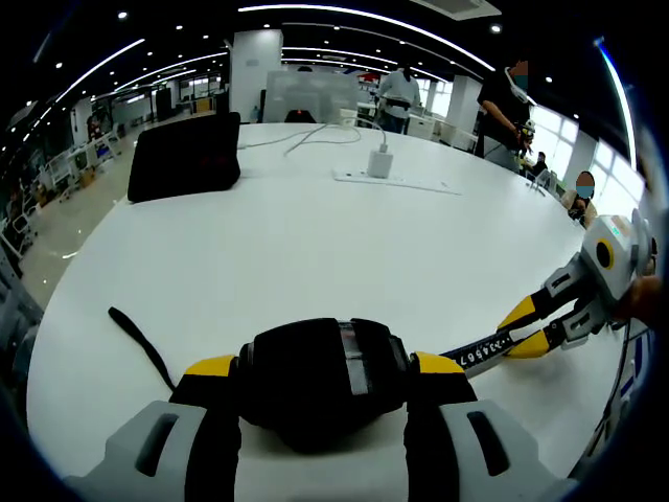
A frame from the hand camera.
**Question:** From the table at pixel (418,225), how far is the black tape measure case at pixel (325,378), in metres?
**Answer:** Approximately 0.300m.

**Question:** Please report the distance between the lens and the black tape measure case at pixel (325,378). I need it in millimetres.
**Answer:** I'd say 70mm.

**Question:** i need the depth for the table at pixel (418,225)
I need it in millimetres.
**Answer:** Its depth is about 320mm.

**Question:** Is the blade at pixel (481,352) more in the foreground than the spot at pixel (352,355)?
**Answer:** no

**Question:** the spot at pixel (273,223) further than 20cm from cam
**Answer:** yes

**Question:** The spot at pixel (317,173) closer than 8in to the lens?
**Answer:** no

